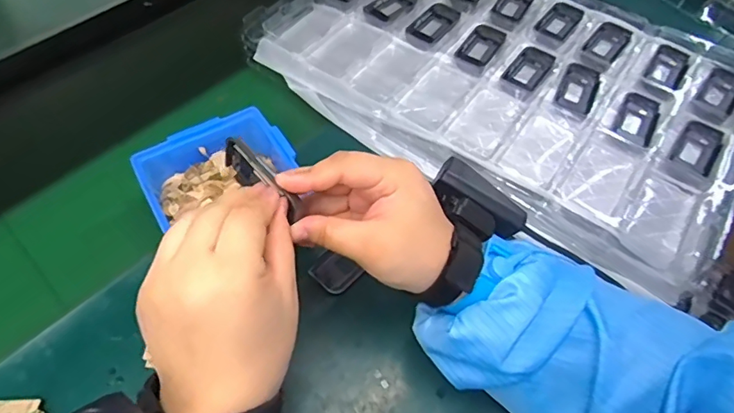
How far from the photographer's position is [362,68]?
1.756ft

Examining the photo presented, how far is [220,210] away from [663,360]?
304 millimetres

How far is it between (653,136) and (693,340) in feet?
0.709

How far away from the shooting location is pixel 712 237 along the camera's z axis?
44.4 centimetres

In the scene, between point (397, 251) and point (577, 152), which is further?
point (577, 152)

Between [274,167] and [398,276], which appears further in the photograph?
[274,167]

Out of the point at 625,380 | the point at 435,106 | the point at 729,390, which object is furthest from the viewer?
the point at 435,106

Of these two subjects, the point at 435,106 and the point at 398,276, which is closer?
the point at 398,276

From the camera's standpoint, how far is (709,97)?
52.8cm

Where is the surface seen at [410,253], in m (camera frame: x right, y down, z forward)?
(0.028, 0.030, 0.327)

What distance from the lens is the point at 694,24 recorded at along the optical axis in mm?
650

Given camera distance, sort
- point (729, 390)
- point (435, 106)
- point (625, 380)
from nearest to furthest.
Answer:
point (729, 390) < point (625, 380) < point (435, 106)

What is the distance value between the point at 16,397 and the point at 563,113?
0.529 meters

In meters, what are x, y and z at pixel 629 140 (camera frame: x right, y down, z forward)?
(0.251, -0.065, 0.486)

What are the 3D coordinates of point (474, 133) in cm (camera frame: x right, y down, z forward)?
(10.5, -7.3, 49.1)

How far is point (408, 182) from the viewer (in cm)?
32.5

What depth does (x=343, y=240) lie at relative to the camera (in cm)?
32.1

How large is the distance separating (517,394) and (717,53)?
17.52 inches

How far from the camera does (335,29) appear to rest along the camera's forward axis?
0.561m

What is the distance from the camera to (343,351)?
41.3 centimetres

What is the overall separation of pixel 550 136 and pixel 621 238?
0.383 ft

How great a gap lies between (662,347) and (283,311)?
0.846ft

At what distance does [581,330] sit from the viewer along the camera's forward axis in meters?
0.352
